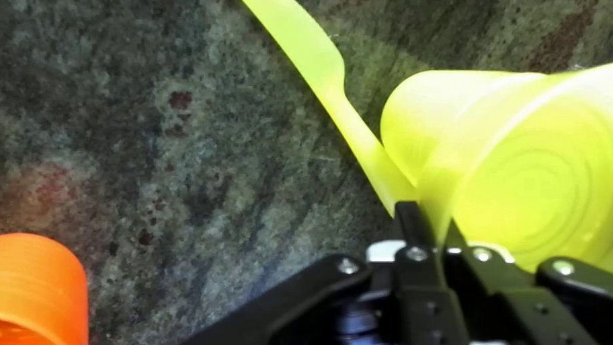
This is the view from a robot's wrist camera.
1. What's the front-to-back distance from the yellow bowl at (594, 169) to the counter at (197, 163), relative to the camera? Tell me briefly.
by 6.6cm
2. what is distance of the surface at (294, 136) to the camera
Tell me briefly.
About 26.6cm from the camera.
3. Can you tell me which is farther away, the surface at (74, 10) or the yellow knife at (328, 82)? Answer in a sentence.
It would be the yellow knife at (328, 82).
